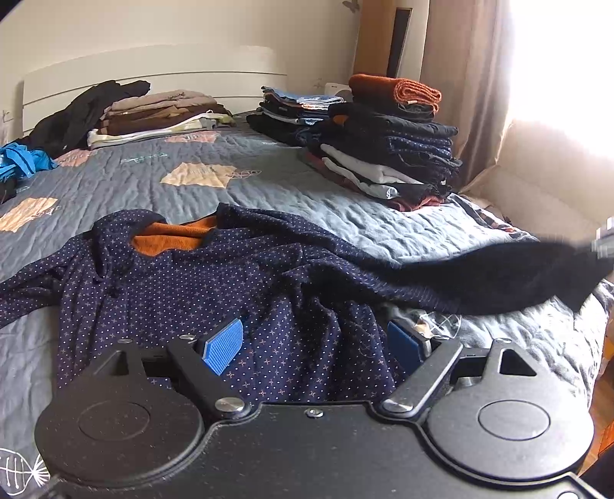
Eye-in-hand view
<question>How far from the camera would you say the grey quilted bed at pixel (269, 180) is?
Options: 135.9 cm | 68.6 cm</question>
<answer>68.6 cm</answer>
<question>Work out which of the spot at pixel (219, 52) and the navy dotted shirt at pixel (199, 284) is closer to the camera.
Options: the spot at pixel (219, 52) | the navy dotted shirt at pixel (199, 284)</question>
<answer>the navy dotted shirt at pixel (199, 284)</answer>
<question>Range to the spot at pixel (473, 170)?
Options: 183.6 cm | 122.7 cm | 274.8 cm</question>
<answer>122.7 cm</answer>
